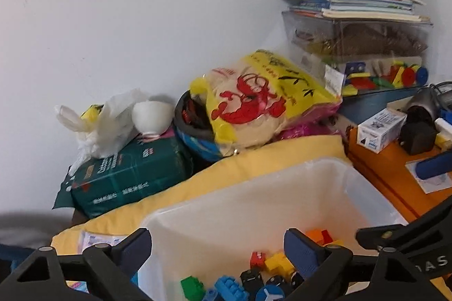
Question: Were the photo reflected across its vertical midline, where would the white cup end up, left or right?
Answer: right

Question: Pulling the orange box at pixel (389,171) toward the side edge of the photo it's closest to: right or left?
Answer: right

